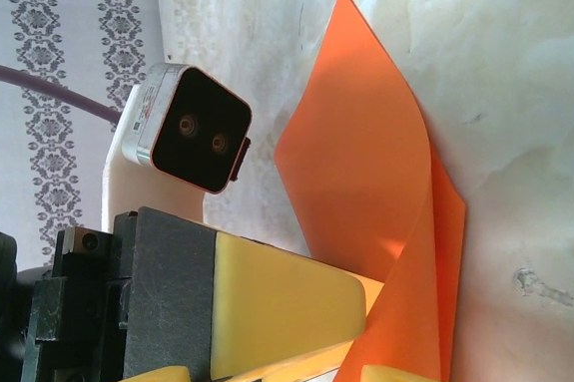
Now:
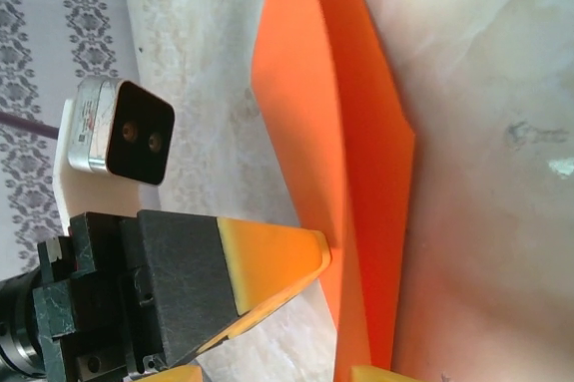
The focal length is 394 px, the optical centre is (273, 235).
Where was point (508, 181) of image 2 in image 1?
[513, 321]
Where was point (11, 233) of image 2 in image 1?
[36, 230]
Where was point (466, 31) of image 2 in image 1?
[483, 164]
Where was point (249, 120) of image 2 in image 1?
[269, 164]
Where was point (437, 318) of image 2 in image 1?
out of view
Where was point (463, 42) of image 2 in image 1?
[480, 173]
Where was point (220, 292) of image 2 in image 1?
moved
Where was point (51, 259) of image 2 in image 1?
moved
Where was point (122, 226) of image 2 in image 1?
moved
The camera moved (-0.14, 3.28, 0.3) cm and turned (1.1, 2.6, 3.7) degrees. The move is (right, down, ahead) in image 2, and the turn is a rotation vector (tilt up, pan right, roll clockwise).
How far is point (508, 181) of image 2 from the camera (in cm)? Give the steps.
Match in image 1: (513, 321)
Lens distortion: small
With the camera's turn undone = (513, 321) rotated by (-1.1, -2.6, -3.7) degrees = (495, 312)
Parallax in y = 312 - 181 = 131 px
Pixels from centre = 312 - 235 = 77 px
Depth = (focal length * move down - pixels from centre * move ahead) / parallax = (394 * 3.28 - 77 * 0.3) / 131 = (1292.32 - 23.1) / 131 = 1269.22 / 131 = 9.7 cm
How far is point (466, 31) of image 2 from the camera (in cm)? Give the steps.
Match in image 1: (483, 164)
Lens distortion: small
With the camera's turn undone = (483, 164) rotated by (-1.1, -2.6, -3.7) degrees = (455, 161)
Parallax in y = 161 - 31 = 130 px
Pixels from centre = 161 - 235 = -74 px
Depth = (focal length * move down - pixels from centre * move ahead) / parallax = (394 * 3.28 - (-74) * 0.3) / 130 = (1292.32 - (-22.2)) / 130 = 1314.52 / 130 = 10.1 cm
